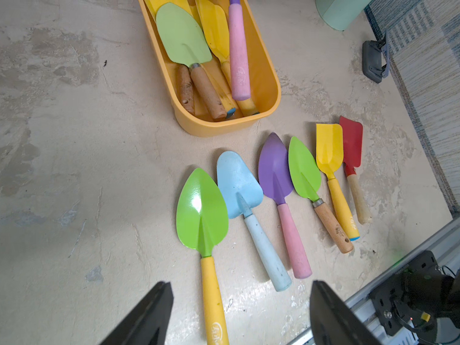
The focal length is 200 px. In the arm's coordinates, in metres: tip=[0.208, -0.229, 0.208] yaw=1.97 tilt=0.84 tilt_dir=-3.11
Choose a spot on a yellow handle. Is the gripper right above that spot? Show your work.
Yellow handle: pixel (213, 302)
Where the gripper would land: (187, 260)
Offset right in the picture ≈ 0.032 m
Offset up in the picture ≈ -0.045 m
Picture right, in the arm's axes = (cos(yaw), sin(yaw)) = (cos(1.97), sin(1.97)) = (-0.389, 0.921)
Picture up, in the arm's axes = (-sin(yaw), cos(yaw)) = (-0.921, -0.389)
Move = offset right × picture right + offset up × picture up = 0.032 × (-0.389, 0.921) + (-0.045) × (-0.921, -0.389) = (0.029, 0.047) m
Goal = tip + move = (0.208, -0.229) + (0.029, 0.047) = (0.237, -0.182) m
Length of the move = √(0.029² + 0.047²) = 0.055 m
Lined up (within 0.02 m)? 0.055 ≥ 0.02, so no
